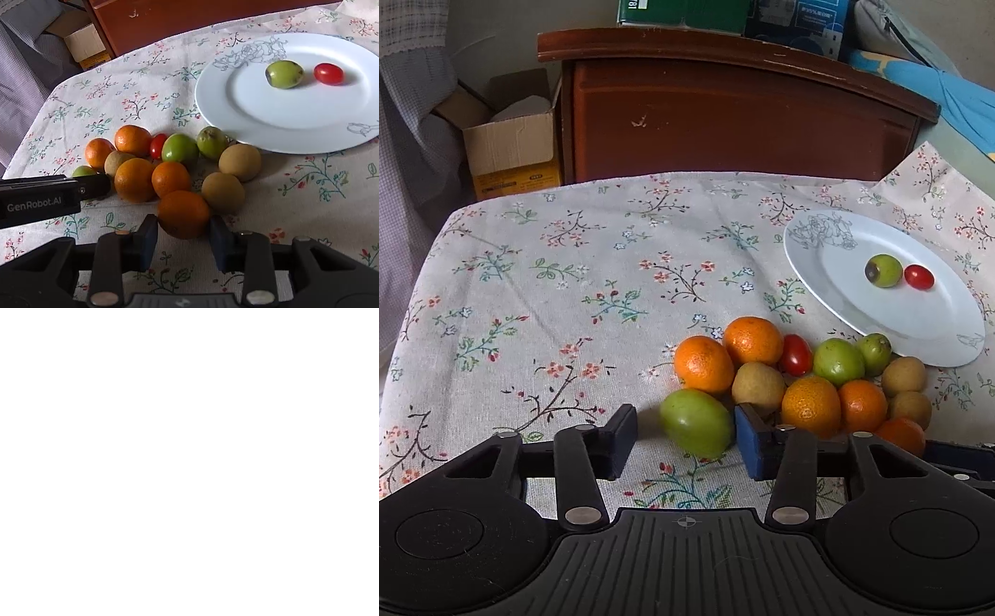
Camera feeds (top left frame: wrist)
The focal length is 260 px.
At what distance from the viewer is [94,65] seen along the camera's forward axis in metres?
0.579

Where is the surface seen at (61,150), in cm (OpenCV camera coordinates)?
(-15.6, -0.5, 29.7)

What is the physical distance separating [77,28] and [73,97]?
327mm

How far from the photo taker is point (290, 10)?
0.348 metres

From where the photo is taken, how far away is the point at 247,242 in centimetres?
9.2

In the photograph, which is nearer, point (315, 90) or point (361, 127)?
point (361, 127)

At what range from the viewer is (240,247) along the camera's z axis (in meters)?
0.095

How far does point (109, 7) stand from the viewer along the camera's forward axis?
358mm

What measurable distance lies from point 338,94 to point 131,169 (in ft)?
0.637

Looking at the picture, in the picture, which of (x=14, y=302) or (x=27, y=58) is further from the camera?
(x=27, y=58)

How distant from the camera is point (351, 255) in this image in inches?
4.96

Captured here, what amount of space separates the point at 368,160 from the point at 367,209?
0.136 ft

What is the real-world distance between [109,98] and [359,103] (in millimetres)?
301

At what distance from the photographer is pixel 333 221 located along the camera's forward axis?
0.145m

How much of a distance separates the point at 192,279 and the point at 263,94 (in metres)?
0.177

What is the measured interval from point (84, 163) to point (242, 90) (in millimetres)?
180

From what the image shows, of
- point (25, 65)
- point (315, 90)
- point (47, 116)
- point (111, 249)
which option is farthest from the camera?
point (25, 65)

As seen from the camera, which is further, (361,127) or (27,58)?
(27,58)

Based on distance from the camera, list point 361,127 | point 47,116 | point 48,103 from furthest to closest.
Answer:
point 48,103 > point 47,116 > point 361,127

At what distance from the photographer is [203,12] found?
14.45 inches

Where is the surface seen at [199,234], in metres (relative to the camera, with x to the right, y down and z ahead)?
(0.006, 0.044, 0.141)

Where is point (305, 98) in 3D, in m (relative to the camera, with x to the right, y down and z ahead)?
(0.106, -0.050, 0.222)

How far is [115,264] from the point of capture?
0.237ft
